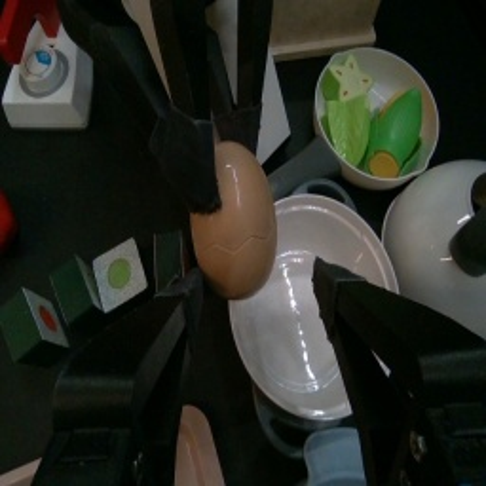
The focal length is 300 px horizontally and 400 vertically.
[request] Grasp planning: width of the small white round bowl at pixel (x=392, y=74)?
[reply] about 11.2 centimetres
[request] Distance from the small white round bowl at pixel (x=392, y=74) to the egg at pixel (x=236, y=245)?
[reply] about 25.5 centimetres
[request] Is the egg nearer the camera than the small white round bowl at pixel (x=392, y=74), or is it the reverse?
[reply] the egg
